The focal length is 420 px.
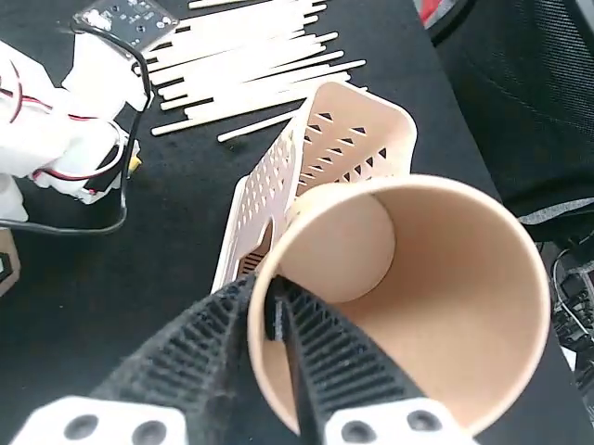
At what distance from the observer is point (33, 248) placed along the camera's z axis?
309mm

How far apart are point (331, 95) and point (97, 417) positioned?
0.213 meters

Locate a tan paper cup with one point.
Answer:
[437, 297]

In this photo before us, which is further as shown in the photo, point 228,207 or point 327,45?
point 327,45

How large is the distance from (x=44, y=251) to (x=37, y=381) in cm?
9.0

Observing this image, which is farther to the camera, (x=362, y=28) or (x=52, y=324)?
(x=362, y=28)

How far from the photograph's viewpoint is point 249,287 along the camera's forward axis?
12.4 cm

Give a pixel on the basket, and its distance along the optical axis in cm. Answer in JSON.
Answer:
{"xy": [329, 154], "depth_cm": 30.2}

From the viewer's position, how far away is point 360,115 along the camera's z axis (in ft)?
0.858

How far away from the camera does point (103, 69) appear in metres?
0.222

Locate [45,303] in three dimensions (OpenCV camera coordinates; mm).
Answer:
(-176, 62, 302)

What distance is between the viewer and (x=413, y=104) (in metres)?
0.491

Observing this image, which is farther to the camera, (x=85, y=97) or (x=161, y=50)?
(x=161, y=50)

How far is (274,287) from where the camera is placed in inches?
4.95

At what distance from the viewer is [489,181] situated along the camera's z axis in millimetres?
505

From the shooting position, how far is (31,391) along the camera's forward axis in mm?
285

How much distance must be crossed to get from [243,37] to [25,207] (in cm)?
25.3

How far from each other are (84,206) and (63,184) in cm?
9.7

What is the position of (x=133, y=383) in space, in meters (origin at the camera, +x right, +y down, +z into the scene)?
(-0.033, 0.034, 0.087)
